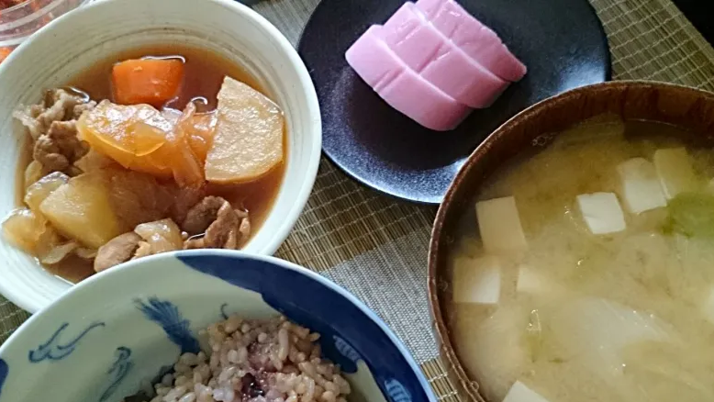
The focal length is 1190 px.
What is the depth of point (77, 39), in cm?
38.2
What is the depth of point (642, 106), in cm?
33.0
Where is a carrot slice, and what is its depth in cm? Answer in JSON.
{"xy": [147, 80], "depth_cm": 38.7}
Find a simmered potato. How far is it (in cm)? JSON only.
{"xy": [244, 136], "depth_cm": 37.4}
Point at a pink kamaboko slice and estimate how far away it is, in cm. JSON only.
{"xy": [402, 83], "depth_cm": 39.0}
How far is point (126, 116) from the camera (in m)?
0.364
